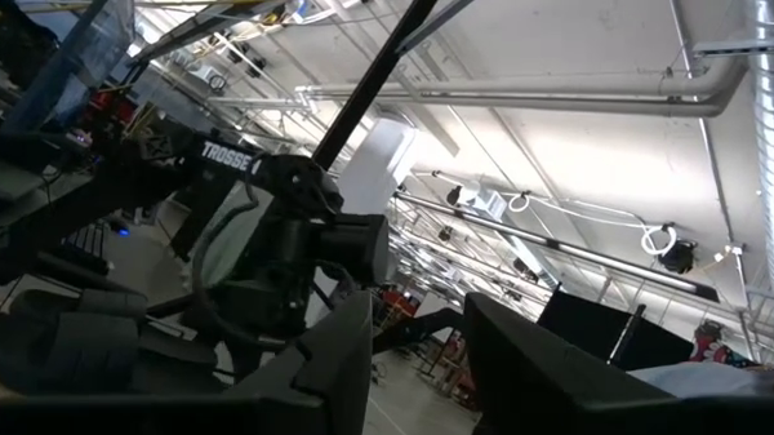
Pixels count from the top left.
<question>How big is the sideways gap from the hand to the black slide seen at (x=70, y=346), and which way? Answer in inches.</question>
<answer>Left 11.7 inches.</answer>
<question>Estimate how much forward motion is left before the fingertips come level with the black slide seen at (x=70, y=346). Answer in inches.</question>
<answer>Around 8.9 inches.</answer>
